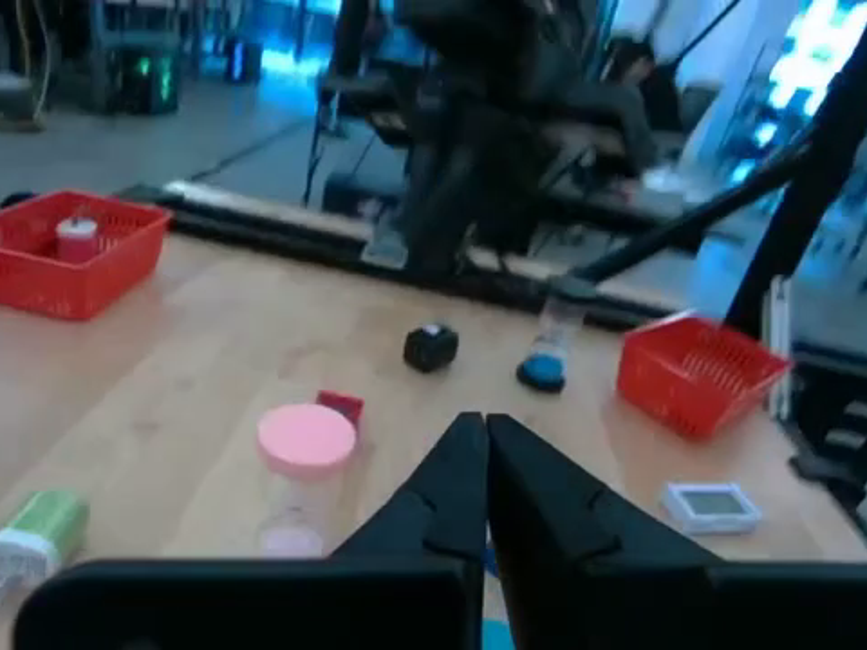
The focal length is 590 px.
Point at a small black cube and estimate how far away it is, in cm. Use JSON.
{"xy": [432, 340], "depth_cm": 50.8}
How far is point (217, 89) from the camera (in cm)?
540.5
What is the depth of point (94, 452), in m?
0.356
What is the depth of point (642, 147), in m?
0.291
